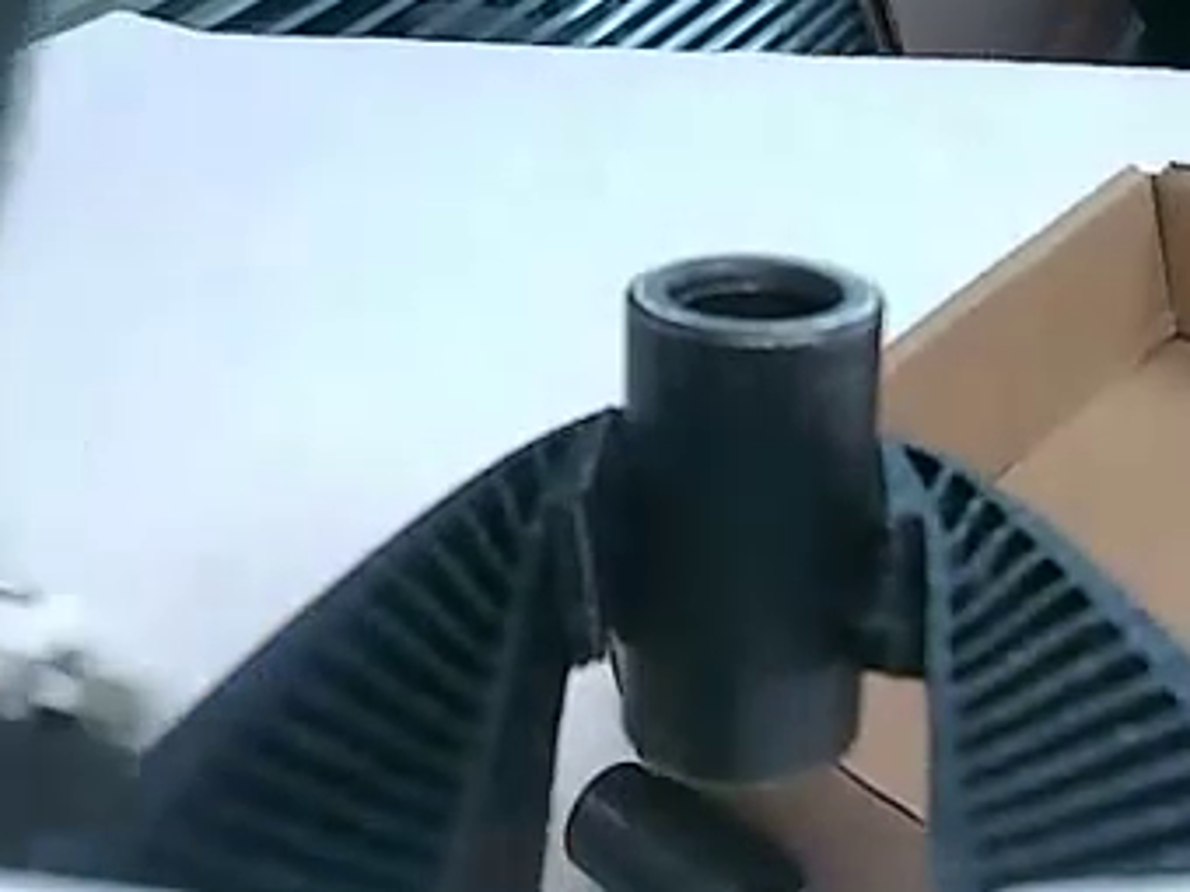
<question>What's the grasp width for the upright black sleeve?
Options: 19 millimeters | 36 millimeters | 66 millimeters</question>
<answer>19 millimeters</answer>
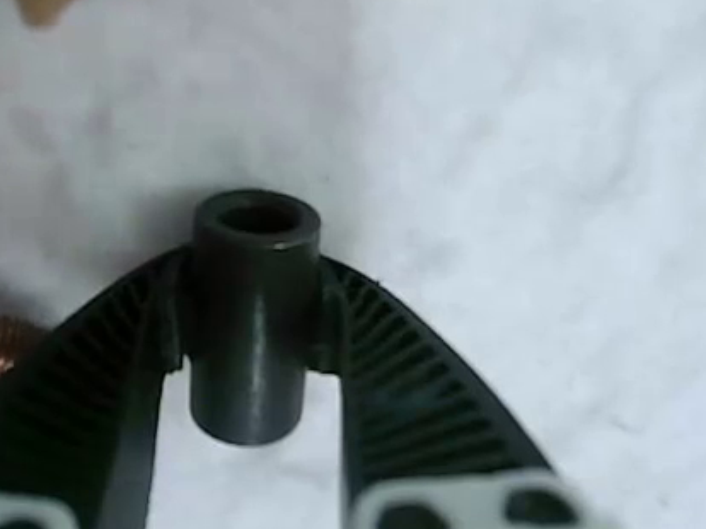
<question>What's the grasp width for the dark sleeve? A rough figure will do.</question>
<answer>18 millimeters</answer>
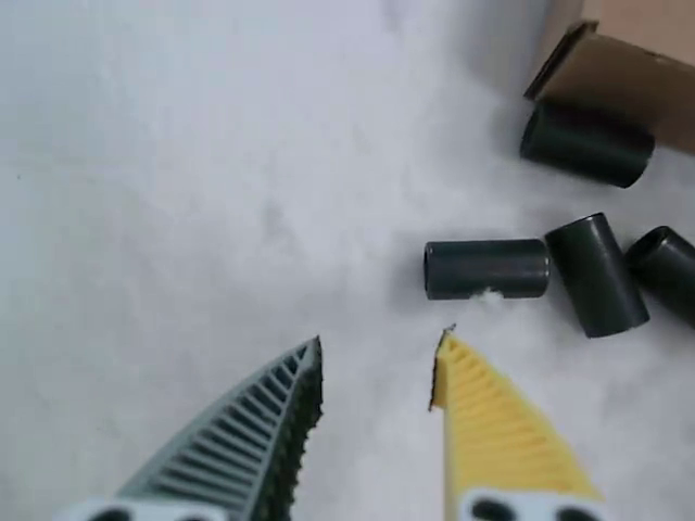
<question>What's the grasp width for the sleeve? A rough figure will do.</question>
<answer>15 millimeters</answer>
